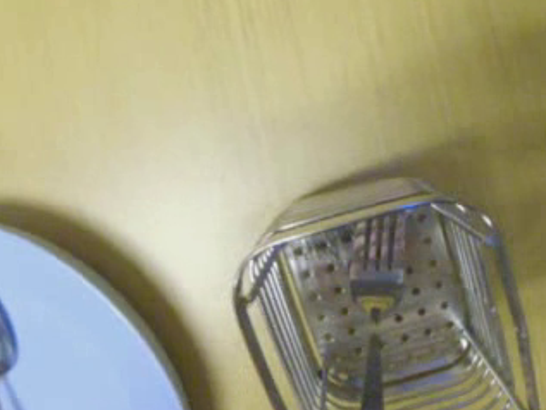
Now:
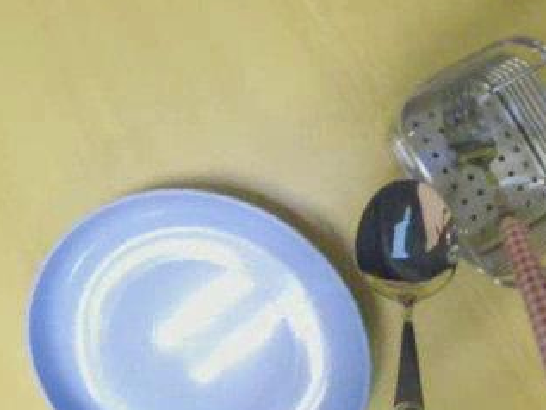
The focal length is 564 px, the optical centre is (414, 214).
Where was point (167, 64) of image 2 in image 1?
[46, 54]
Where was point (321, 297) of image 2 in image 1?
[134, 379]
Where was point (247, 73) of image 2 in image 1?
[127, 87]
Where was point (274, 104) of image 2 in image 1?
[146, 135]
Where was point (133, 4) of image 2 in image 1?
out of view
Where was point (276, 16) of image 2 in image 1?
[185, 20]
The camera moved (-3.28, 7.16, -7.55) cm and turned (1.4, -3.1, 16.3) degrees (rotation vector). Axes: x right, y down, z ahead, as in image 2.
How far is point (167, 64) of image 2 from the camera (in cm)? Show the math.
In image 1: (46, 54)
Lens distortion: too large to triangulate
Depth ≈ 30.4 cm
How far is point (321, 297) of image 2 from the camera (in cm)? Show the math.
In image 1: (134, 379)
Lens distortion: too large to triangulate
Depth ≈ 30.6 cm
